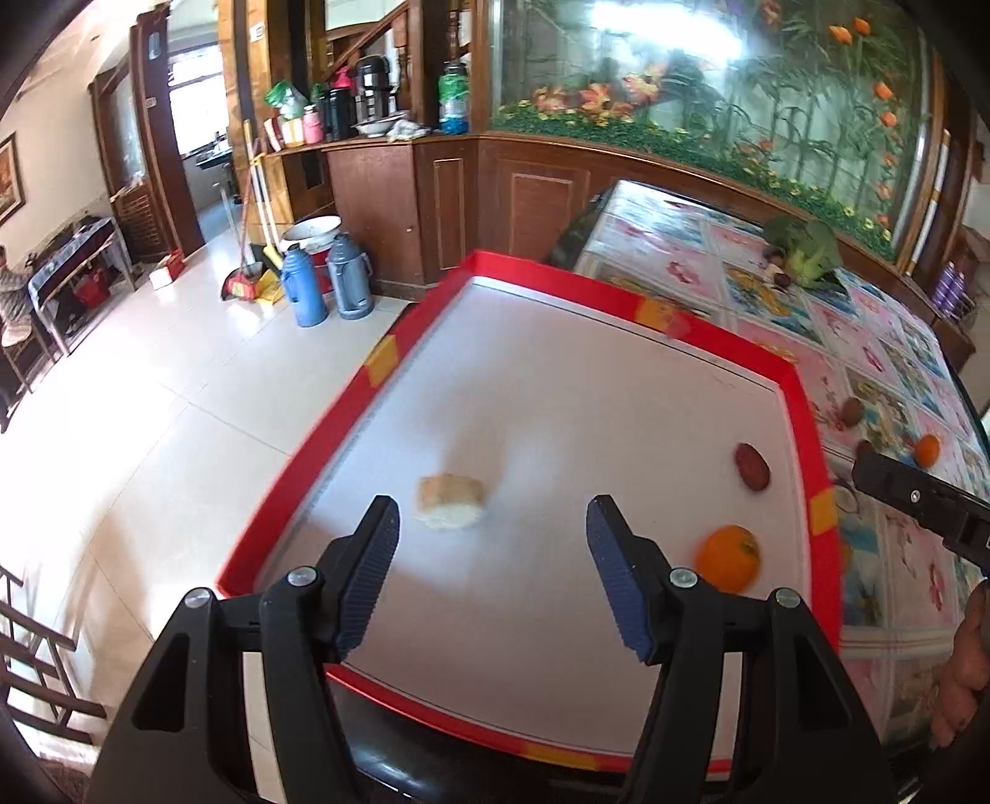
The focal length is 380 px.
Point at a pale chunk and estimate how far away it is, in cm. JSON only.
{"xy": [449, 500], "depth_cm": 14.5}
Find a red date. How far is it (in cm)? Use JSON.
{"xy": [752, 467], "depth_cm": 17.6}
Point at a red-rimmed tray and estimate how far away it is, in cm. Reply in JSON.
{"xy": [624, 297], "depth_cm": 24.5}
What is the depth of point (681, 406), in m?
0.211
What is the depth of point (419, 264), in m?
1.453
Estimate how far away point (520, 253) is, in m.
1.448
